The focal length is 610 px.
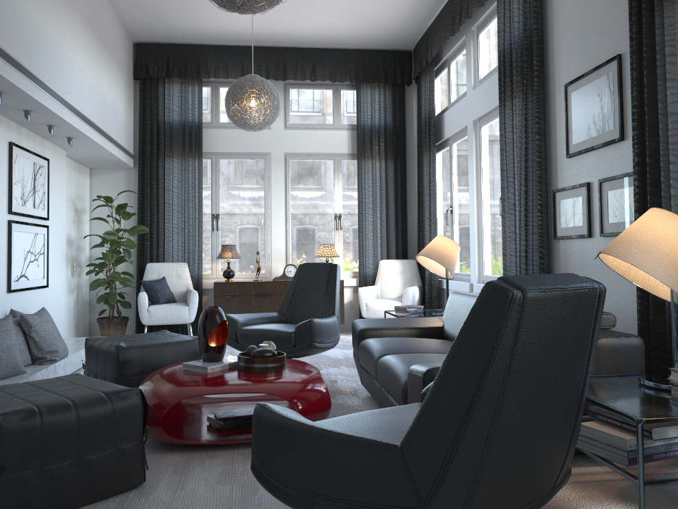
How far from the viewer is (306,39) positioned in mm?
6710

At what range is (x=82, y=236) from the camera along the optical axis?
650cm

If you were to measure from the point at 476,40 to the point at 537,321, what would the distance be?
15.3 ft

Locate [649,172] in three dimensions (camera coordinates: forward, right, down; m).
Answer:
(2.82, 1.45, -0.38)

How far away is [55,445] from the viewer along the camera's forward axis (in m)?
2.07

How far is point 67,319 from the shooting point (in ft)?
19.7

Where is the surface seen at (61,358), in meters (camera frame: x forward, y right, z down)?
(4.32, -1.97, 0.73)

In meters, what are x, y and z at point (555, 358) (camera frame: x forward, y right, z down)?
(1.39, 0.49, 0.24)

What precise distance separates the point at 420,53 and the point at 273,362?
15.6ft

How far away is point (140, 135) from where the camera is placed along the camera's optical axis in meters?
6.72

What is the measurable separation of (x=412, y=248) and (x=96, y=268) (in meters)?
3.52

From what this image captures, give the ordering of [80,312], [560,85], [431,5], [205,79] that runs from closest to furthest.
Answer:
[560,85]
[431,5]
[80,312]
[205,79]

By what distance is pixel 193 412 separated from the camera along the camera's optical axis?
336 cm

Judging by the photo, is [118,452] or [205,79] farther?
[205,79]

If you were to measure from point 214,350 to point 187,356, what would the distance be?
2.45 feet

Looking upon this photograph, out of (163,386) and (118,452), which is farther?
(163,386)

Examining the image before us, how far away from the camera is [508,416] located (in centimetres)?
135

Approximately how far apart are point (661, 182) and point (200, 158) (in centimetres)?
509

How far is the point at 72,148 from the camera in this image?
5496mm

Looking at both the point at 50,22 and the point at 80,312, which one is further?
the point at 80,312

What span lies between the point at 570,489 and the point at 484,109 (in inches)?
143

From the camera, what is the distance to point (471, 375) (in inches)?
52.0

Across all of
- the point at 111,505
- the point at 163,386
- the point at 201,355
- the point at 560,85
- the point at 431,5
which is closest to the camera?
the point at 111,505
